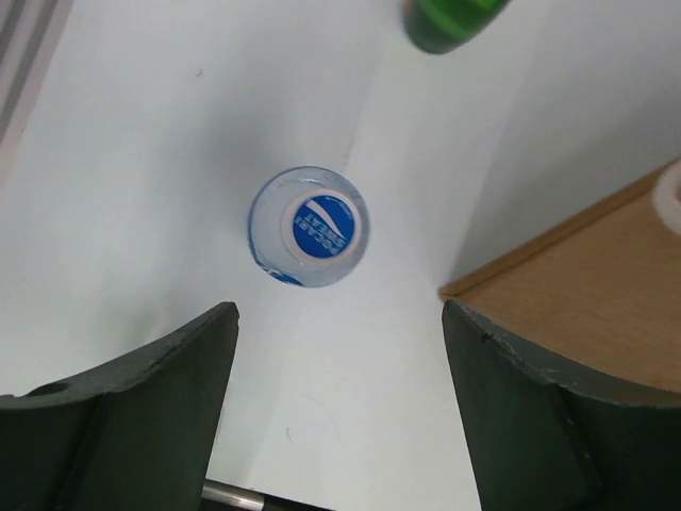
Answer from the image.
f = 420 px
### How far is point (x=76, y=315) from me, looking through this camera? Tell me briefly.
Roughly 335 mm.

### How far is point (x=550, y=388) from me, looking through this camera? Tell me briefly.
Roughly 73 mm.

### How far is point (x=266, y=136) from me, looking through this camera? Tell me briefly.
Roughly 349 mm.

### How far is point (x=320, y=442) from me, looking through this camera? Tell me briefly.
Roughly 380 mm.

